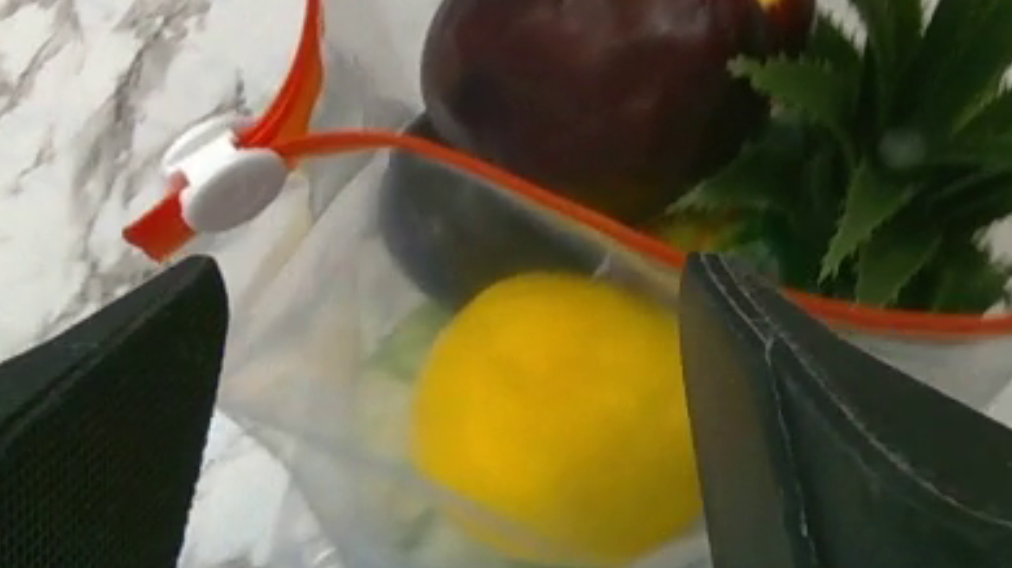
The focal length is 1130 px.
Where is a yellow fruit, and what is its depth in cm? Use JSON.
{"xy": [554, 439], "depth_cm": 23.6}
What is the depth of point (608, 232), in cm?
23.3
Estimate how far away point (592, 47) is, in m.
0.22
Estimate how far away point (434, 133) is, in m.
0.27
